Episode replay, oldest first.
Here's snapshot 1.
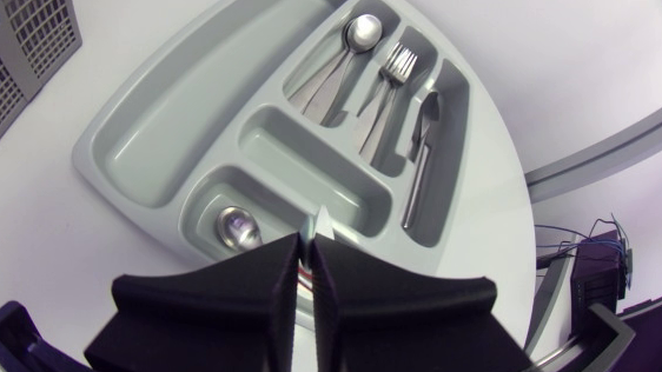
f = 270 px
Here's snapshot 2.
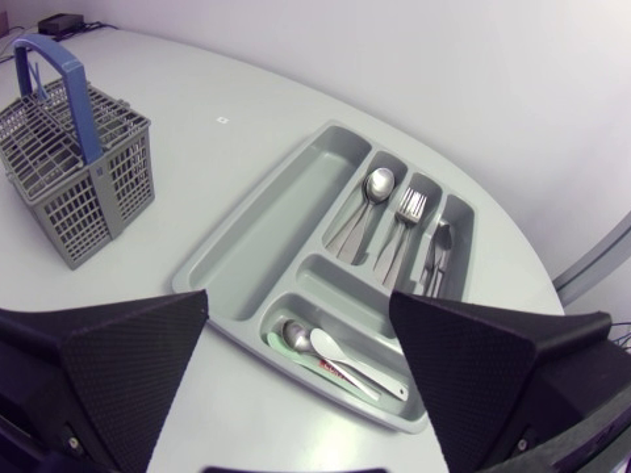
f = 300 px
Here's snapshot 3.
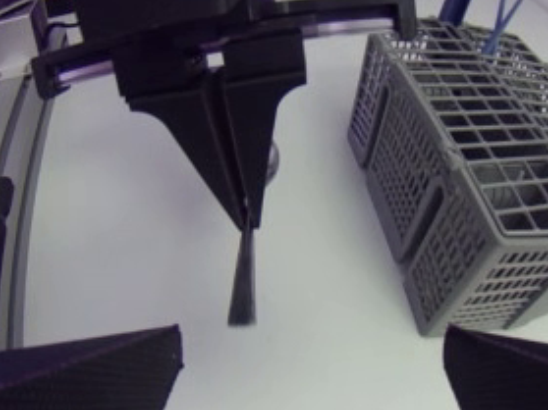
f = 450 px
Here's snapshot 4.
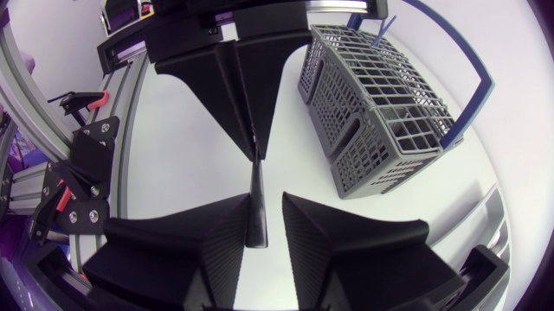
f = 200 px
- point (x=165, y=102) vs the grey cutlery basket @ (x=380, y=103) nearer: grey cutlery basket @ (x=380, y=103)
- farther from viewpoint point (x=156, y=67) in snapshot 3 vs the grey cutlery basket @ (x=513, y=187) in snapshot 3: grey cutlery basket @ (x=513, y=187) in snapshot 3
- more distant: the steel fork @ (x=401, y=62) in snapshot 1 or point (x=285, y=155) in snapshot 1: steel fork @ (x=401, y=62) in snapshot 1
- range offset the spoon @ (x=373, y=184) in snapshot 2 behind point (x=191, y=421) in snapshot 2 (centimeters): 22.9
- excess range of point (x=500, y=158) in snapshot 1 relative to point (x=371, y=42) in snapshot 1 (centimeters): 12.0
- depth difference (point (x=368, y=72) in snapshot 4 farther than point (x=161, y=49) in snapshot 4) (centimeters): 10.4
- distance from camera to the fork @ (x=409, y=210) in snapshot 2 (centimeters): 44.1
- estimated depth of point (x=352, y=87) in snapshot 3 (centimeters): 46.3
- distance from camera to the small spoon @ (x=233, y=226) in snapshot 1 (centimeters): 17.2
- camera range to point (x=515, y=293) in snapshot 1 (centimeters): 35.2
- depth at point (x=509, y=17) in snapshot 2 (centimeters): 37.5
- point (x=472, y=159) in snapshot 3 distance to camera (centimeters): 22.8
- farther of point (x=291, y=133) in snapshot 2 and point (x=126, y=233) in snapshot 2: point (x=291, y=133) in snapshot 2
